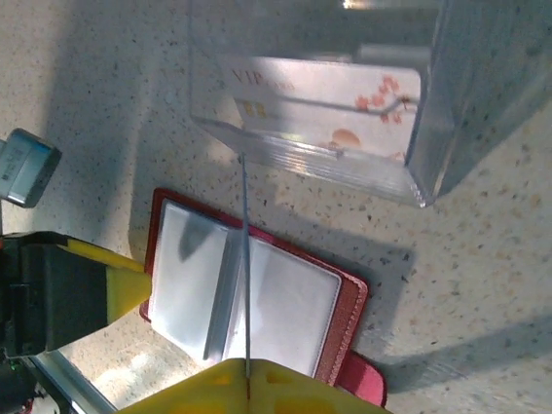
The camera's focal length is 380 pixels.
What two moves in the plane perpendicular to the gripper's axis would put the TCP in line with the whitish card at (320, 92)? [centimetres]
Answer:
2.7cm right, then 5.8cm up
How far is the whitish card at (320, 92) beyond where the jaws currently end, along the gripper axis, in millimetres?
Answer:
85mm
